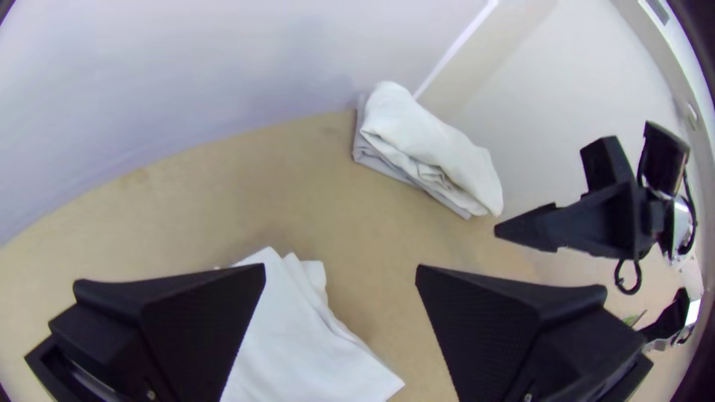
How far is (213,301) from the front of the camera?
0.067 m

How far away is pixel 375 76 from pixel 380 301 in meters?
0.542

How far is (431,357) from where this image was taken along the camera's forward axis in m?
0.288

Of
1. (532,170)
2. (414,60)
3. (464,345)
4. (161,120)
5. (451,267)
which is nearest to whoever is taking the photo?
(464,345)

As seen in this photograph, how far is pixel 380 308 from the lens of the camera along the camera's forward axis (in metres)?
0.298

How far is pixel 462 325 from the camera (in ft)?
0.222

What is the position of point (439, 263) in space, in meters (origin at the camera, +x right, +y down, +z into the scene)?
(0.159, 0.092, 0.378)

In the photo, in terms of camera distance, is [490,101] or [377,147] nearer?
[377,147]

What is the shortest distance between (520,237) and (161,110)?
471 mm

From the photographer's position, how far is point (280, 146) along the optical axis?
36.0 cm

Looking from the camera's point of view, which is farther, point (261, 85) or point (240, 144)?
point (261, 85)

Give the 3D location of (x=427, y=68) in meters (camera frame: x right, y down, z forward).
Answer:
(0.290, -0.456, 0.727)

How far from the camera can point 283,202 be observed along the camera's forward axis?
0.316 m

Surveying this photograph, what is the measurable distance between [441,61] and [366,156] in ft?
2.016

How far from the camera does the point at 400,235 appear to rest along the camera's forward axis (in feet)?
1.219

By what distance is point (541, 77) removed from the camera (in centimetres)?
83.3

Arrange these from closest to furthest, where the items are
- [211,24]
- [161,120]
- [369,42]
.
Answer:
[211,24] < [161,120] < [369,42]

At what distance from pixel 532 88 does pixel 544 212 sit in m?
1.183

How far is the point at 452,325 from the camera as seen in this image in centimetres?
7.4

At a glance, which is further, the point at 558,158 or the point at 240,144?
the point at 558,158

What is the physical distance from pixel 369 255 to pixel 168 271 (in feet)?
0.801

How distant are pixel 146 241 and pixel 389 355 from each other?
307 millimetres

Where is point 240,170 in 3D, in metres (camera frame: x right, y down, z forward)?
(-0.128, -0.045, 0.312)
